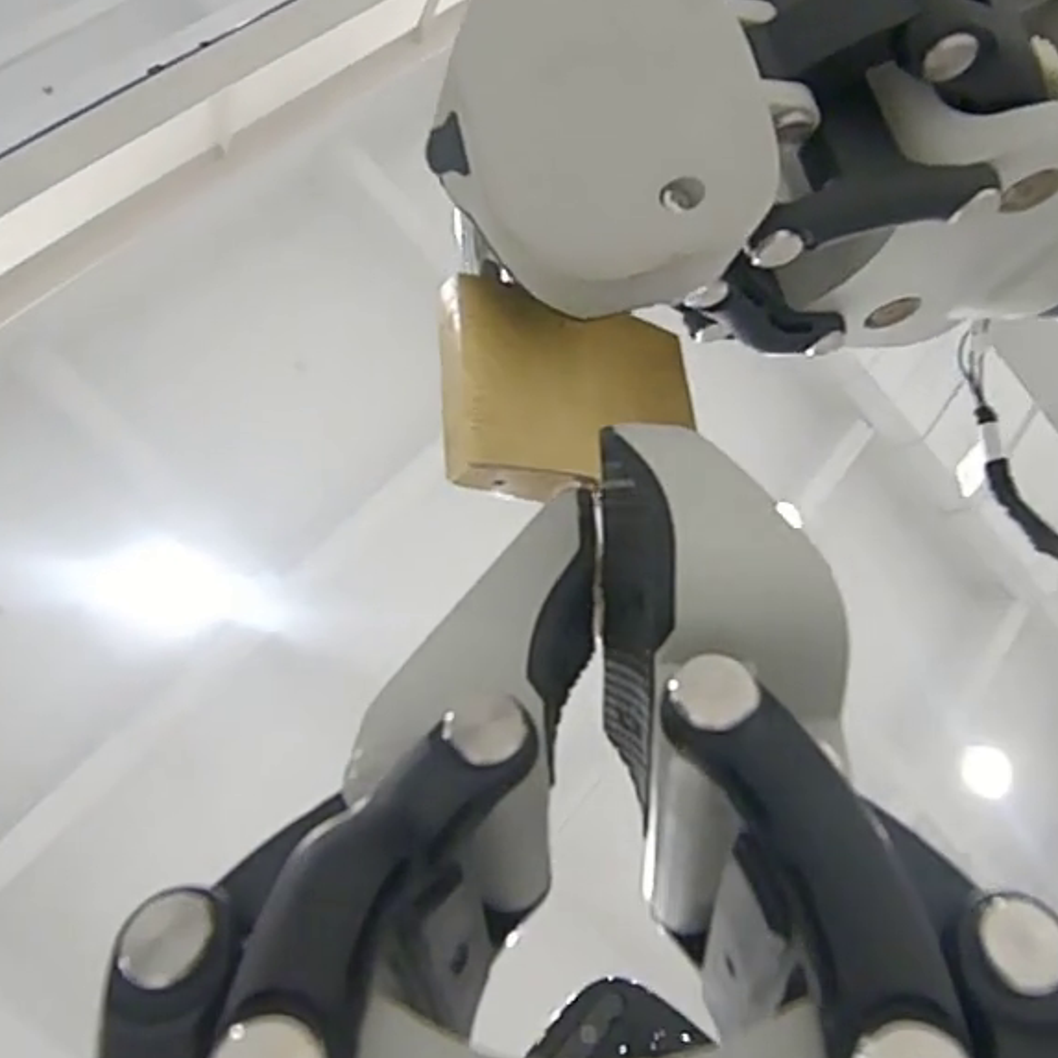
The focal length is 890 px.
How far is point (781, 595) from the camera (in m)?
0.10
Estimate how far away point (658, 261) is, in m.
0.12
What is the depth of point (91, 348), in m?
3.05
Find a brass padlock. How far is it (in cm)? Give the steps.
Location: (536, 383)
Edge pixels: (442, 387), (687, 387)
Span in pixels = 687 - 442 = 245 px
Real span ≈ 3.6 cm
Distance = focal length · real span / span in pixels = 890 · 3.6 / 245 = 13.1 cm
